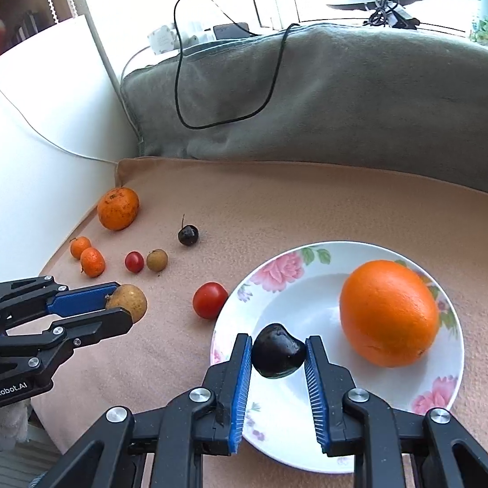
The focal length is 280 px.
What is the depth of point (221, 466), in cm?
15.9
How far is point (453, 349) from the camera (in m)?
0.154
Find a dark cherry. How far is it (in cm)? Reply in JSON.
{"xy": [277, 356], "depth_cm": 11.2}
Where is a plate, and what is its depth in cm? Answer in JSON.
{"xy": [446, 396], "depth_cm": 13.5}
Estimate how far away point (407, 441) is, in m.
0.063
